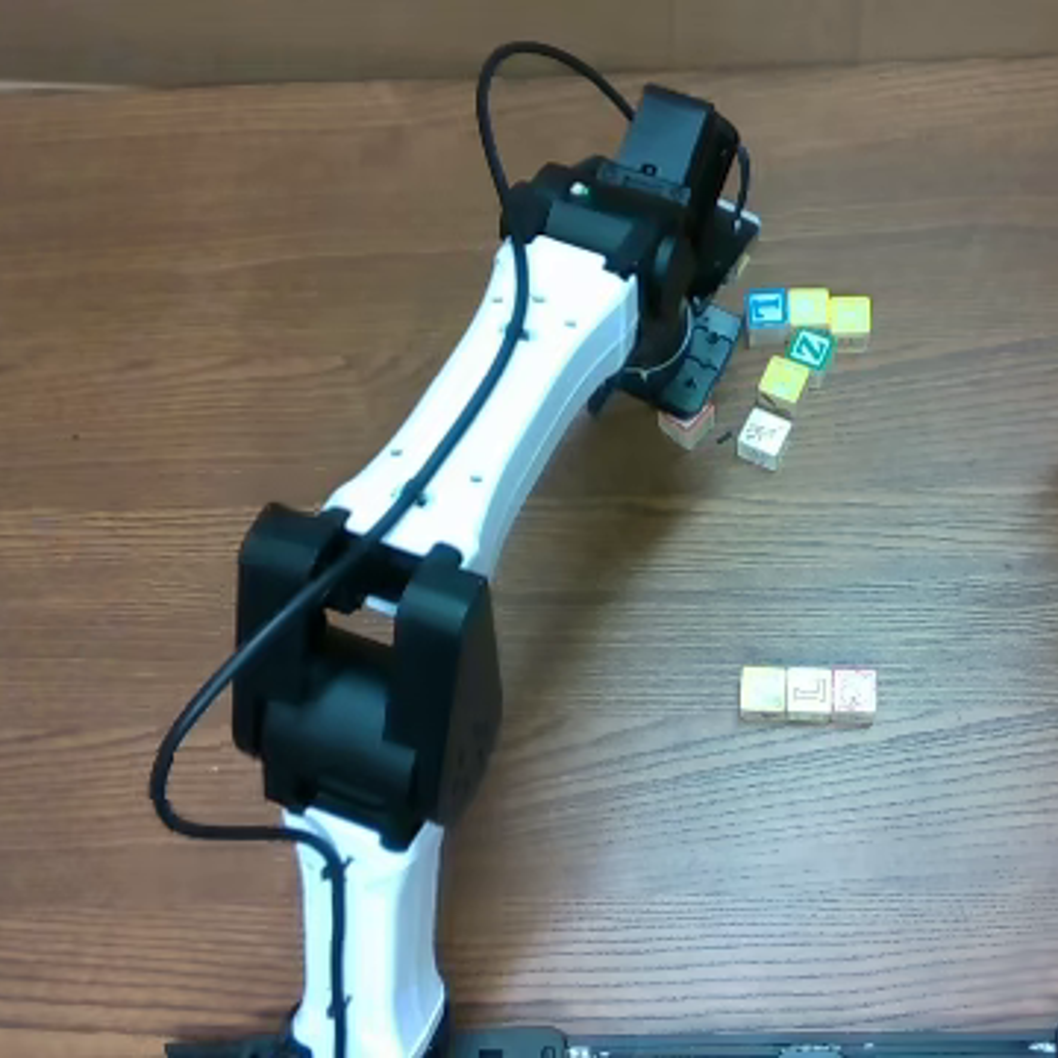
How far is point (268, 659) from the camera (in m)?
0.52
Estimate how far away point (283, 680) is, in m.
0.52
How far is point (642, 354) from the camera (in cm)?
74.1
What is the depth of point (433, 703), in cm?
50.0
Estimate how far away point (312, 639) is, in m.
0.54
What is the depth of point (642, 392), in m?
0.80
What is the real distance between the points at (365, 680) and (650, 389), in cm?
31.6
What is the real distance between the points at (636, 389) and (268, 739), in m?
0.34
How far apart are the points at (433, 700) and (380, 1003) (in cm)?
21.4
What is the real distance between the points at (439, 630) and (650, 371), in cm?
32.8
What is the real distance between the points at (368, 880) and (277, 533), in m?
0.17
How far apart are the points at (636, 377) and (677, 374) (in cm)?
2.4
